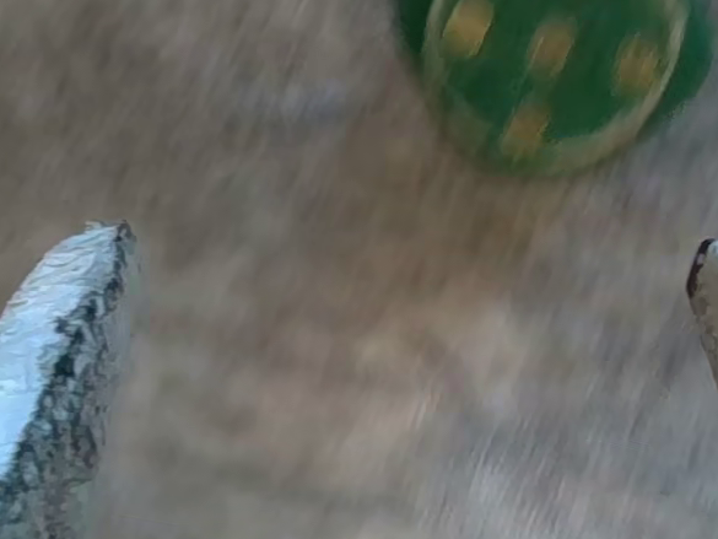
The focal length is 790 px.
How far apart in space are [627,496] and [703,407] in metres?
0.040

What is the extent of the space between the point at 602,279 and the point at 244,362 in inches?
4.46

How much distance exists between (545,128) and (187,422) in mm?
172

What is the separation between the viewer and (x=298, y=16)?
206 millimetres

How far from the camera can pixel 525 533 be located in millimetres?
261

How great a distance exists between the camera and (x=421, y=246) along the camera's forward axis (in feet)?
0.740

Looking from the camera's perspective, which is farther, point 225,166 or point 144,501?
point 144,501

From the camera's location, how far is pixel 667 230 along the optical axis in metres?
0.209

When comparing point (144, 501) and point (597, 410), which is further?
point (144, 501)

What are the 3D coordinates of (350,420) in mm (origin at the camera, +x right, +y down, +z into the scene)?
(-3, 49, 256)

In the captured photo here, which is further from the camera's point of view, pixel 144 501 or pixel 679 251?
pixel 144 501

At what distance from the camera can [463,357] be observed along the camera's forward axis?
238 millimetres

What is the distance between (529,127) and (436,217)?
0.070 meters

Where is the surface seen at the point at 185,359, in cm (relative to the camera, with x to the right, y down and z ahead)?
(-5.7, 3.0, 26.0)

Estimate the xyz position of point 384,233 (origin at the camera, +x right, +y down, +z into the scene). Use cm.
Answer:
(0.7, -1.0, 22.6)

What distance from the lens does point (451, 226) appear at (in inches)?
8.71

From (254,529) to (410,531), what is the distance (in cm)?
5.8

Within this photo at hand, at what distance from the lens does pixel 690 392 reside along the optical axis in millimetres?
227

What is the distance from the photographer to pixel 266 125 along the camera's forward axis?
22.0 cm

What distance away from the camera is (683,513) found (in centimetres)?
24.6

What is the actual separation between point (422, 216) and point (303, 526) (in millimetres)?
128
